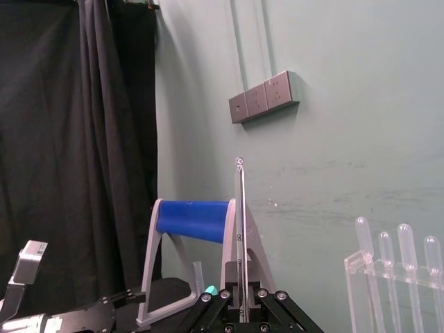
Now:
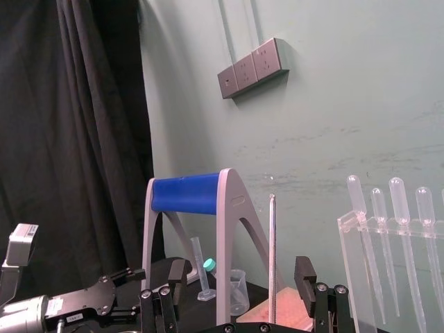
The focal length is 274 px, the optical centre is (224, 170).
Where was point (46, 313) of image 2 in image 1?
[44, 332]
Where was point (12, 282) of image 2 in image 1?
[16, 299]
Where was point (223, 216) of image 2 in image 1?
[229, 247]
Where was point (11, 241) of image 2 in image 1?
[21, 258]
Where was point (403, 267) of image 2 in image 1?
[405, 308]
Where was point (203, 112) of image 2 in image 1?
[212, 133]
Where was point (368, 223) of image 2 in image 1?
[374, 265]
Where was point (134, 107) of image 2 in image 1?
[144, 123]
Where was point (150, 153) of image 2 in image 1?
[155, 170]
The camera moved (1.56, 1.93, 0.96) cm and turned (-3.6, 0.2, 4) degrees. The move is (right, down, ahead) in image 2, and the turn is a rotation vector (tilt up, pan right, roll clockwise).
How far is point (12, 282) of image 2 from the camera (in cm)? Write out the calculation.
Match in image 1: (16, 299)
Lens distortion: small
Without the rotation = (16, 299) rotated by (3.6, -0.2, -4) degrees = (29, 293)
Parallax in x = 29 - 12 = 17 px
Pixels from centre = 29 - 224 = -195 px
Depth = (focal length * move right - pixels from centre * move ahead) / parallax = (274 * 1.56 - (-195) * 0.96) / 17 = (427.44 - (-187.2)) / 17 = 614.64 / 17 = 36.2 cm
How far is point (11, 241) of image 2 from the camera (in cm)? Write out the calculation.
Match in image 1: (21, 258)
Lens distortion: small
Without the rotation = (21, 258) rotated by (3.6, -0.2, -4) degrees = (29, 253)
Parallax in x = 29 - 11 = 18 px
Pixels from centre = 29 - 224 = -195 px
Depth = (focal length * move right - pixels from centre * move ahead) / parallax = (274 * 1.56 - (-195) * 0.96) / 18 = (427.44 - (-187.2)) / 18 = 614.64 / 18 = 34.1 cm
